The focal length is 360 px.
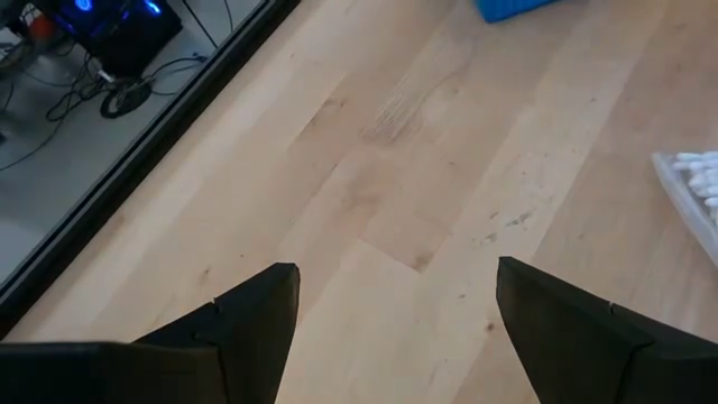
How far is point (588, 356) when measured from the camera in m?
0.07

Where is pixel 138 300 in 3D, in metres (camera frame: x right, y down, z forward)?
(-0.163, 0.069, 0.262)

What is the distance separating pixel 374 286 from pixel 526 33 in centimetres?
21.9

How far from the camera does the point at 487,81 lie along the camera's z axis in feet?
0.85

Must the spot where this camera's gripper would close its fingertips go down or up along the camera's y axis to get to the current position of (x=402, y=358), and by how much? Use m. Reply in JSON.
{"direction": "down", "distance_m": 0.063}

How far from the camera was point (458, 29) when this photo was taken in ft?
0.96

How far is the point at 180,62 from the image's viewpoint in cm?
192.5

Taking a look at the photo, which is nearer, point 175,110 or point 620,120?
point 620,120

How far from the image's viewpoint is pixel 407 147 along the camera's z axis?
0.25 m

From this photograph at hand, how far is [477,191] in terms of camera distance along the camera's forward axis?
225mm

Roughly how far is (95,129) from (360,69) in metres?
2.10

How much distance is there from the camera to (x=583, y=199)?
20.4cm

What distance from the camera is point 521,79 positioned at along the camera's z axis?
25.3 centimetres

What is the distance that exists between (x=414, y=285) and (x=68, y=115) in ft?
8.27

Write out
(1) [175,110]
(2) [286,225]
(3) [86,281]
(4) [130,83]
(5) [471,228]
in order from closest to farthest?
(5) [471,228]
(2) [286,225]
(3) [86,281]
(1) [175,110]
(4) [130,83]

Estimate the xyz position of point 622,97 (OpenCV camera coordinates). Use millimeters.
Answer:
(163, -68, 225)

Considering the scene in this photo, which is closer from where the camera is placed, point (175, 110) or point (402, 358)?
point (402, 358)

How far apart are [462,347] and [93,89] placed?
2.56 m

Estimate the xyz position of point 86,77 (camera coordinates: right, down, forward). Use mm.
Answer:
(-1612, -749, 2106)

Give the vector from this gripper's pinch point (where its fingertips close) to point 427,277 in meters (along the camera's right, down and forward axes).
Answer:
(0.028, 0.022, 0.100)

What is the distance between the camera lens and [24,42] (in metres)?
1.97

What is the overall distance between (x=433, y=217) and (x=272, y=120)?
16.6 centimetres

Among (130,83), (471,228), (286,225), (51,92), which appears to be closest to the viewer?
(471,228)

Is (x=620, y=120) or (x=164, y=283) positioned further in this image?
(x=164, y=283)

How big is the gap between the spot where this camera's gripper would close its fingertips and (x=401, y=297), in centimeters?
10.6

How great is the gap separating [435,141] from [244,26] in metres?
0.23

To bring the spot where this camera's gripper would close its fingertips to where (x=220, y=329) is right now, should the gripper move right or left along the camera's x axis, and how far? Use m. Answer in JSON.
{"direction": "left", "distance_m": 0.035}
